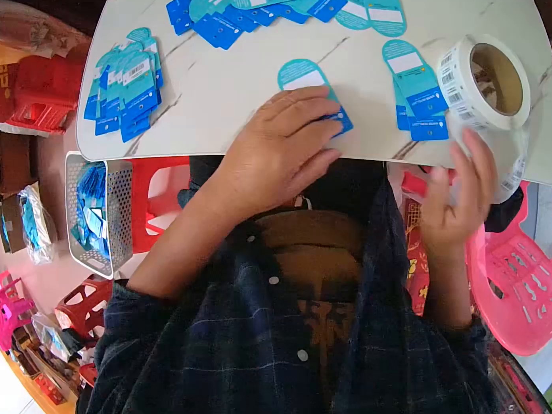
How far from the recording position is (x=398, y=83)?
0.209 meters

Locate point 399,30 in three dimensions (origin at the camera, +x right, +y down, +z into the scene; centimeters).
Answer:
(13.4, -20.1, 19.5)

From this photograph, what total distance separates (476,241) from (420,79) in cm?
43.0

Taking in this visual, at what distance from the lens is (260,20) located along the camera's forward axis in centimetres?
21.5

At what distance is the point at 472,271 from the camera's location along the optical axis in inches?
17.26

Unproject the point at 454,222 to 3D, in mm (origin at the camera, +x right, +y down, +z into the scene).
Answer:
(168, 15, 186)

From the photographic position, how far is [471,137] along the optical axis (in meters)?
0.165

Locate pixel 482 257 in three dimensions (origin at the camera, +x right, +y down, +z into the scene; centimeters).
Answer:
(49.7, 12.6, 42.6)

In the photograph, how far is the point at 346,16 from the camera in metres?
0.202

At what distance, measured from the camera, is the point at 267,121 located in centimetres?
19.8

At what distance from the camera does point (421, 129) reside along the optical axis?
8.37 inches

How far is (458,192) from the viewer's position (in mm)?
173

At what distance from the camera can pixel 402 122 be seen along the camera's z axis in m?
0.216
